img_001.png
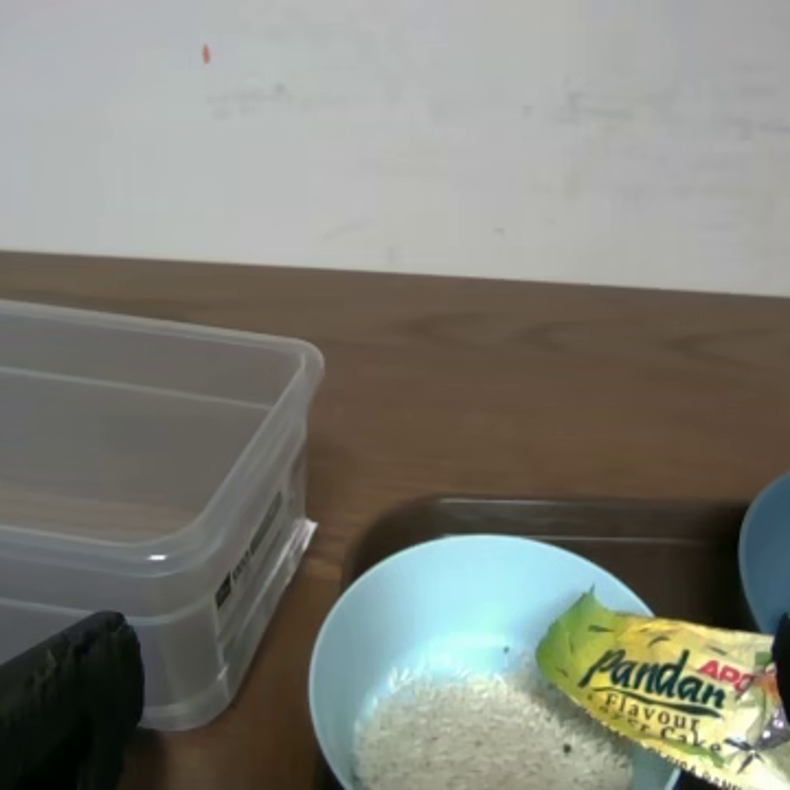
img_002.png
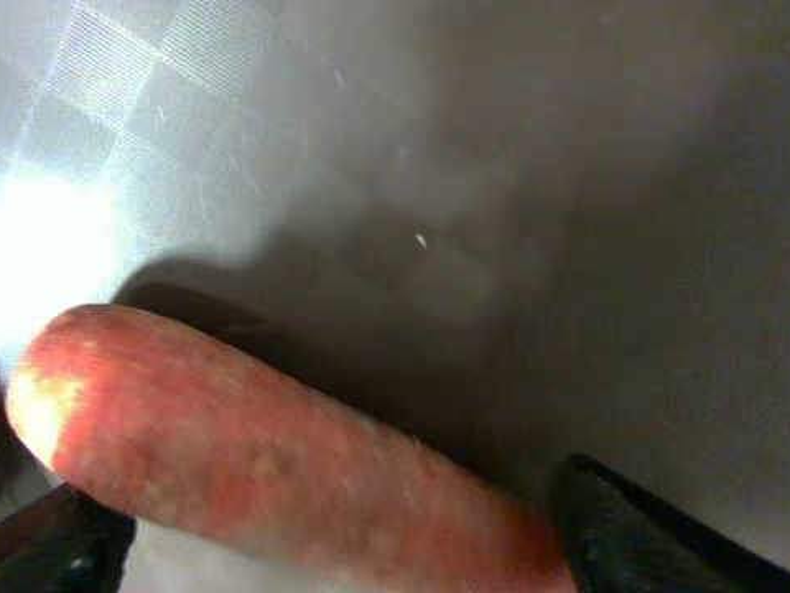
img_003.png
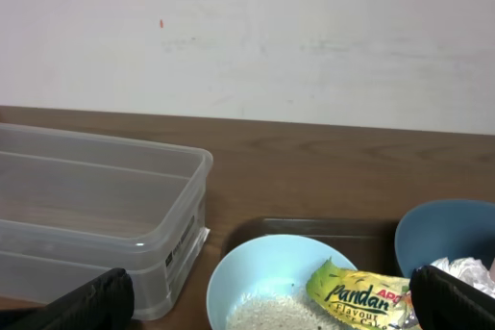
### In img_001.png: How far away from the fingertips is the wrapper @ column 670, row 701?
I estimate 5.5 inches.

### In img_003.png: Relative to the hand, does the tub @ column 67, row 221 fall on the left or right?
Going by the photo, left.

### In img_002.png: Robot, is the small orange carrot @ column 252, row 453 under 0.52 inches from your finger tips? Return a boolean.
false

